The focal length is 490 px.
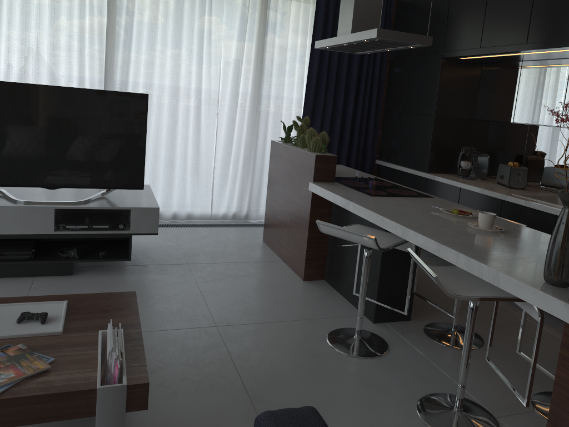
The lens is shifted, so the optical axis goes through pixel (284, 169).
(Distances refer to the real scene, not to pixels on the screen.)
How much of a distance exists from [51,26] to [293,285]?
10.3ft

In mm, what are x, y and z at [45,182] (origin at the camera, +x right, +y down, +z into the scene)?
(-1648, 90, 3389)

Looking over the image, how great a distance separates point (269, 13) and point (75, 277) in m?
3.20

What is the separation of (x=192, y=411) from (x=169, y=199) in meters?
3.12

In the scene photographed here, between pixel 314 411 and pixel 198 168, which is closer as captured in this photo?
pixel 314 411

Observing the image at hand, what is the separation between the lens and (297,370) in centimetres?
246

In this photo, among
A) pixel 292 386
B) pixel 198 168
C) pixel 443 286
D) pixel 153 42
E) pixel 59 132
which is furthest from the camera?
pixel 198 168

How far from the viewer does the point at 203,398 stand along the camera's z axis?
2.16m

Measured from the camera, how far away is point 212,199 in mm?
5181

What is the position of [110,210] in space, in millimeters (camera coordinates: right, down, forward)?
(-1350, 317, 3815)

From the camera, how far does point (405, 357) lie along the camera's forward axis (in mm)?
2684

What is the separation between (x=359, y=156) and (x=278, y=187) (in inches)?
65.1

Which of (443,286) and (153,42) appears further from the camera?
(153,42)

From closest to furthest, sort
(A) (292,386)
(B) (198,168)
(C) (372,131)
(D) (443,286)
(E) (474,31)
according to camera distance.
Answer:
1. (D) (443,286)
2. (A) (292,386)
3. (E) (474,31)
4. (B) (198,168)
5. (C) (372,131)

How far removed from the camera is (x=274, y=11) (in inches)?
200

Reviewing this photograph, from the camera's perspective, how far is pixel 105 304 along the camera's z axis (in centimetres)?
222

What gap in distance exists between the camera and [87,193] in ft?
12.2

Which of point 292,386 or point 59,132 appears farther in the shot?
point 59,132

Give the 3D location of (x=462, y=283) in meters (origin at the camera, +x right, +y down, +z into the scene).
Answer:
(0.75, 0.48, 2.06)

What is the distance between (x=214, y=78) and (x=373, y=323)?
9.78 feet

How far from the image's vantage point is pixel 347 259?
343cm

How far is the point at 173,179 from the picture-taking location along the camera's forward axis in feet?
16.4

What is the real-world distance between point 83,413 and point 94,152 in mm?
2185
